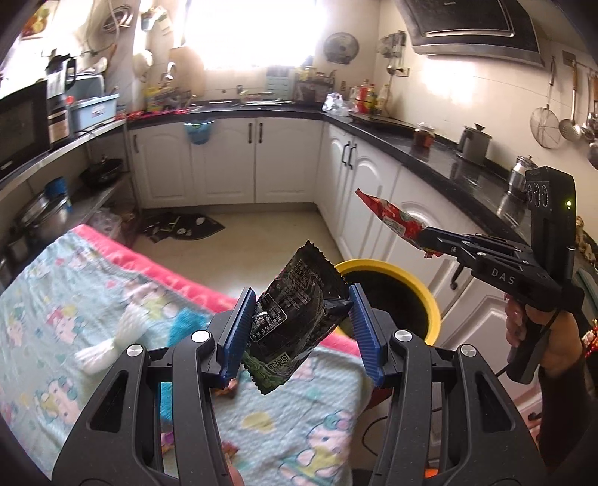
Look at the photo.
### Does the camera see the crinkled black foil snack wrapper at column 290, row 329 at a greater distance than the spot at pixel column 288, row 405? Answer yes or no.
No.

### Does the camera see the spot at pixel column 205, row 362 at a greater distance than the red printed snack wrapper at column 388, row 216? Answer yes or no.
No.

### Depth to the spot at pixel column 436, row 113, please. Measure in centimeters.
Somewhere near 103.2 centimeters.

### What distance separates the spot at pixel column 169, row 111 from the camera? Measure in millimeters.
Its depth is about 1072 millimeters.

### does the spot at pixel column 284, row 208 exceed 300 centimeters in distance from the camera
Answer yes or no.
No.

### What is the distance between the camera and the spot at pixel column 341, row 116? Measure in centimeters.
Looks like 119.3 centimeters.

